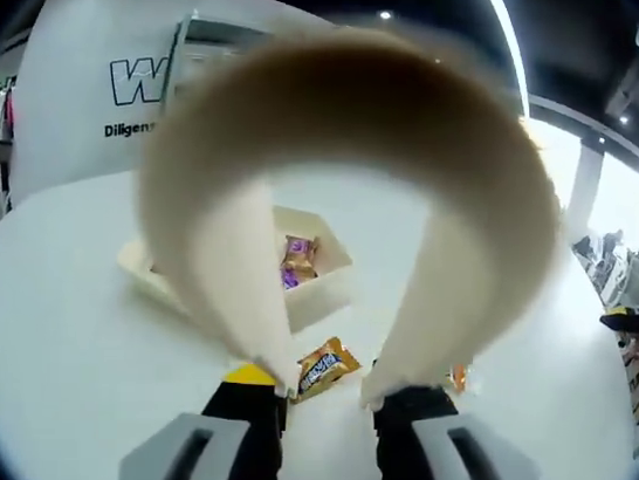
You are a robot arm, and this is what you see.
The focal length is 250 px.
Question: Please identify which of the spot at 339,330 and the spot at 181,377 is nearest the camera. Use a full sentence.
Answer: Looking at the spot at 339,330 and the spot at 181,377, the camera sits closer to the spot at 181,377.

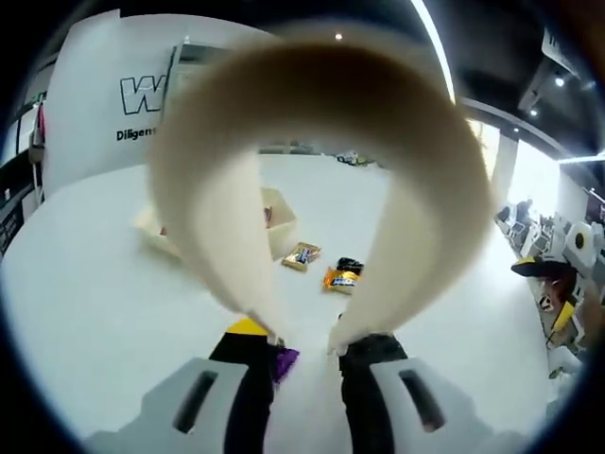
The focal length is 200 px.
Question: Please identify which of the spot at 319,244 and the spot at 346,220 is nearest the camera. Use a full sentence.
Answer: Looking at the spot at 319,244 and the spot at 346,220, the camera sits closer to the spot at 319,244.

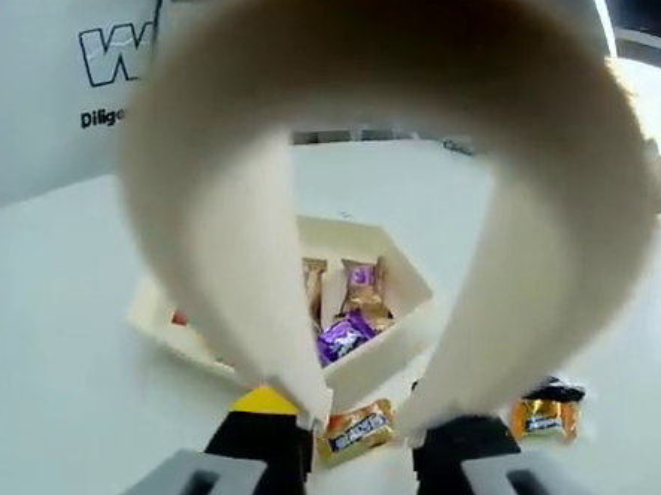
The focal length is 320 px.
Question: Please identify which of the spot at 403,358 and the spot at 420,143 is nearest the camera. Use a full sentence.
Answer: Looking at the spot at 403,358 and the spot at 420,143, the camera sits closer to the spot at 403,358.

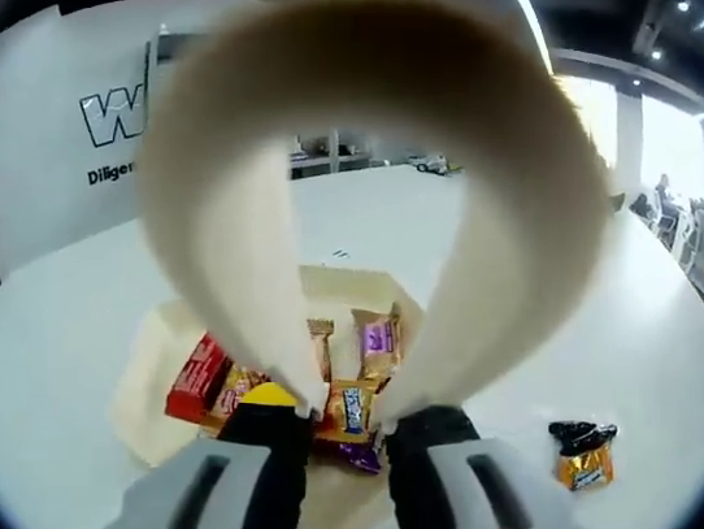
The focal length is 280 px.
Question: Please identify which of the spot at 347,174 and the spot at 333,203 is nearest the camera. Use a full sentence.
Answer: Looking at the spot at 347,174 and the spot at 333,203, the camera sits closer to the spot at 333,203.

